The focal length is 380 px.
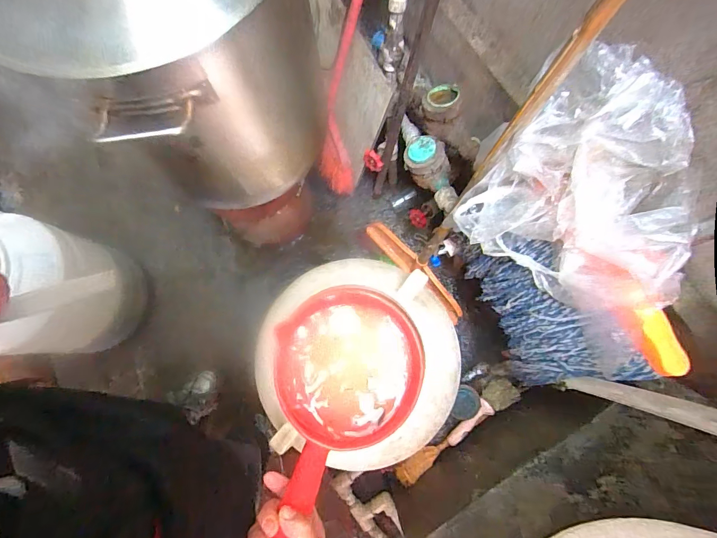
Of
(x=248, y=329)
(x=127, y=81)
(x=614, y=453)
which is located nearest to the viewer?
(x=127, y=81)

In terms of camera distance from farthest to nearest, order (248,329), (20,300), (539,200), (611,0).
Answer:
(248,329)
(539,200)
(20,300)
(611,0)

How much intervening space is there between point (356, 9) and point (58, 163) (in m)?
0.988

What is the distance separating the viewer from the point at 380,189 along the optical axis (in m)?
1.074

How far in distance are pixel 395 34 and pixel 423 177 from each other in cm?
26.5

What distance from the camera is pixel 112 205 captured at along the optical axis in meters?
1.128

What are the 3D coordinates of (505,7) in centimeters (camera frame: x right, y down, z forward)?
(23.7, -42.1, 61.5)

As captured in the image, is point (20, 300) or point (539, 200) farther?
point (539, 200)

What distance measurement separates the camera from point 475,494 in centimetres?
65.8

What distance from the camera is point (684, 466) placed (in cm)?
60.1

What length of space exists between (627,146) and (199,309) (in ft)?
3.457

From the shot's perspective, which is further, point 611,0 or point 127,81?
point 127,81

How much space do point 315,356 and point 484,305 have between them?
606mm

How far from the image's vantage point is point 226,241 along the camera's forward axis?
1.131m

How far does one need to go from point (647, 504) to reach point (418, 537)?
0.368m

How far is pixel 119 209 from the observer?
3.682ft

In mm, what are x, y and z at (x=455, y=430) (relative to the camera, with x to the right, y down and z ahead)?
(219, 366, 866)

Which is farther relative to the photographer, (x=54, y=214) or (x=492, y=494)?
(x=54, y=214)

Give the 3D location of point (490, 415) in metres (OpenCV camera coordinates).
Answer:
(0.296, 0.328, 0.860)

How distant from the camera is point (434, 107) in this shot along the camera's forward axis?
2.366 ft

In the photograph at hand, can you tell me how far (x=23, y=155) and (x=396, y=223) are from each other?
3.651ft

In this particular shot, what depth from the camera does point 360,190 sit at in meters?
1.105

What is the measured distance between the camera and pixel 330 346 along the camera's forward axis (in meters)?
0.537
